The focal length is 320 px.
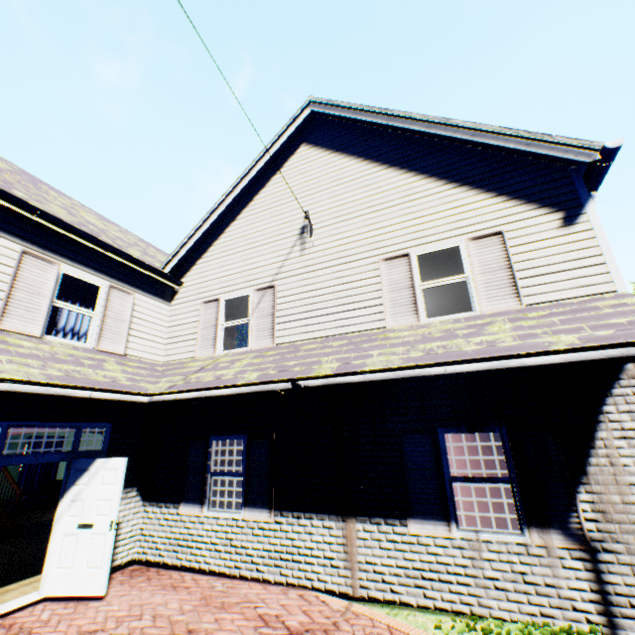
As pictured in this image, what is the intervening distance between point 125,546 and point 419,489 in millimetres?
6597

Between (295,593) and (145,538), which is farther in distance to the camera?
(145,538)

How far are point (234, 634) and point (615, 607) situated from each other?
198 inches

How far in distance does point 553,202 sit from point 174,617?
9.45m

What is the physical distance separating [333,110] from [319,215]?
2.93 m

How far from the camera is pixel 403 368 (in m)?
4.84

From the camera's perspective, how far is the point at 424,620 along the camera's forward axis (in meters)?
4.69

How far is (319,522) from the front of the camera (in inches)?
230

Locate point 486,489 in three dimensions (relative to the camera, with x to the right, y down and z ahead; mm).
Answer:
(4362, 4439, 8188)

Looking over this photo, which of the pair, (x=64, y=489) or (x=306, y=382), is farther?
(x=64, y=489)

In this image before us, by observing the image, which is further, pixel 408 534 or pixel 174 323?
pixel 174 323

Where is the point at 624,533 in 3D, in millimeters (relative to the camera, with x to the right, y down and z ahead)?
(4088, 2873, 4227)

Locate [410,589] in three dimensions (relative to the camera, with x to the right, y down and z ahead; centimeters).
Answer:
(146, 428, 498)

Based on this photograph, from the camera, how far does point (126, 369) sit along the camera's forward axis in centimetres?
717

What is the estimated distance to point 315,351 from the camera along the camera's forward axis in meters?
6.36

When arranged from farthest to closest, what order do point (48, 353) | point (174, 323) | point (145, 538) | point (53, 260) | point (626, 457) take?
point (174, 323), point (145, 538), point (53, 260), point (48, 353), point (626, 457)

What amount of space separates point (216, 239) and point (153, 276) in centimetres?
204

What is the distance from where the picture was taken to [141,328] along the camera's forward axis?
833 centimetres

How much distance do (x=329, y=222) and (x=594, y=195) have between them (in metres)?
5.31

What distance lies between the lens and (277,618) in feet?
15.6

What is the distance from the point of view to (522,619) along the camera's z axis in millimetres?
4375

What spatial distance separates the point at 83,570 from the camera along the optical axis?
569cm

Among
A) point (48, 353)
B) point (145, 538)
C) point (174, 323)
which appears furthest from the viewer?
point (174, 323)
